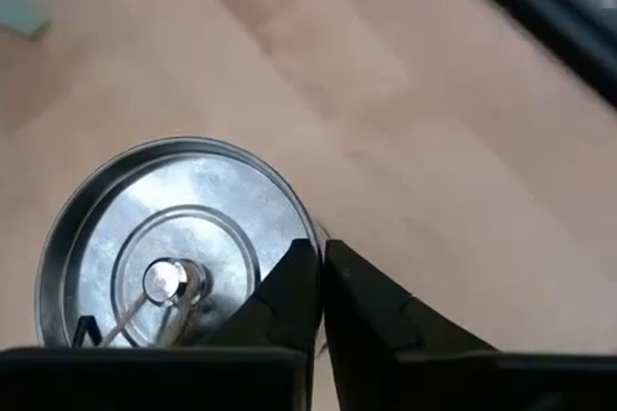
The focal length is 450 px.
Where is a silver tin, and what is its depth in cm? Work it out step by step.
Position in the image: (185, 199)
Edges: (38, 335), (269, 166)
Size in pixels = √((269 − 38)² + (335 − 166)²) = 286 px
Real size ≈ 7.8 cm
Distance = focal length × real size ÷ size in pixels = 450 × 7.8 ÷ 286 = 12.3 cm
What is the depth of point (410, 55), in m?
0.195
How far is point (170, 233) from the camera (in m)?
0.122
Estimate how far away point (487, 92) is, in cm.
21.0
